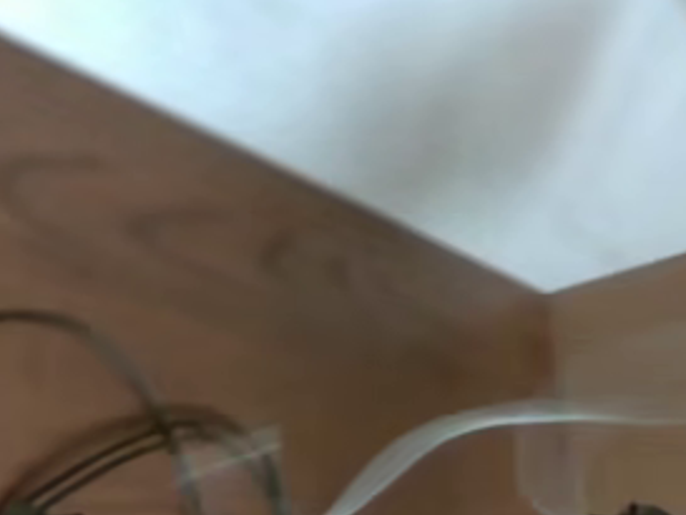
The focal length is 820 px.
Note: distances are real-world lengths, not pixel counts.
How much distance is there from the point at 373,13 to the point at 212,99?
0.151 metres

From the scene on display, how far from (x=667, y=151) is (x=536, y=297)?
0.381 metres

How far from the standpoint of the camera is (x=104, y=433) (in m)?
0.510

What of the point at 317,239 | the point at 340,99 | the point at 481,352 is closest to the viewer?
the point at 340,99

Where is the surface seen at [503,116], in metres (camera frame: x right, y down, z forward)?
(0.135, -0.118, 0.687)

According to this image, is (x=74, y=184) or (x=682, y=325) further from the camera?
(x=682, y=325)

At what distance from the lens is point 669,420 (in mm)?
989

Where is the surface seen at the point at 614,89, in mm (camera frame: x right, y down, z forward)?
(218, -136, 659)

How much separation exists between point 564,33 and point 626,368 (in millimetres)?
581

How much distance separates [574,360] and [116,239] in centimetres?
71.4

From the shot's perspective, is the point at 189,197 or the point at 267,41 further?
the point at 189,197

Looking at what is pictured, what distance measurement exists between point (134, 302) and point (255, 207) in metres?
0.165

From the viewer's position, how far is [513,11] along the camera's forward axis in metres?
0.556

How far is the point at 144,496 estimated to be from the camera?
520 mm

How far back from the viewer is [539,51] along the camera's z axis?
602 millimetres

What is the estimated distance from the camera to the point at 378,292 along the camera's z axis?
803mm

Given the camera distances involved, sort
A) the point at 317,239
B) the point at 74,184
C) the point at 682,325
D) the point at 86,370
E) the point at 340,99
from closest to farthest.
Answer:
the point at 86,370, the point at 74,184, the point at 340,99, the point at 317,239, the point at 682,325

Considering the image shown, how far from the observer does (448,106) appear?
2.176 ft

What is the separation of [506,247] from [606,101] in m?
0.312

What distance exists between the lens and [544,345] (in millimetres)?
1087

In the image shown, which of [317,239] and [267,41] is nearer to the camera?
[267,41]

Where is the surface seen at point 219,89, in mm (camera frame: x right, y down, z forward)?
(-93, -127, 615)

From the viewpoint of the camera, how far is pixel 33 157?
1.726ft
